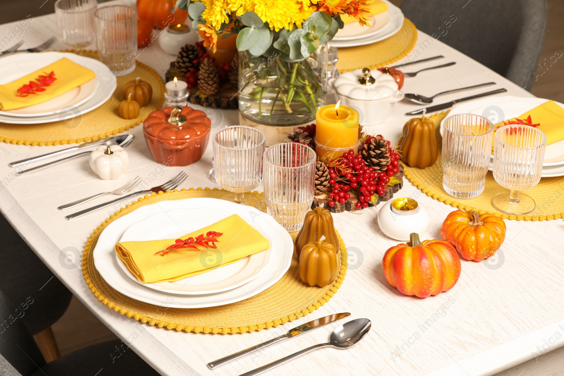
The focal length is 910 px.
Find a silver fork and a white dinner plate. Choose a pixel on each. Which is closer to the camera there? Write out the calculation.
Silver fork: at (155, 189), depth ≈ 143.7 cm
White dinner plate: at (194, 301), depth ≈ 118.6 cm
Comparison: 118.6 < 143.7
Closer to the camera: white dinner plate
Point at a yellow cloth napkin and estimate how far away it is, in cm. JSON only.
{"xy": [191, 257], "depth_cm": 123.5}
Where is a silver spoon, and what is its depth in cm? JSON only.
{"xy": [430, 98], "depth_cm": 167.7}
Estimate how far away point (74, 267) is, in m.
1.283
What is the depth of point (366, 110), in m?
1.580
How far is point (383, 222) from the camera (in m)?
1.326
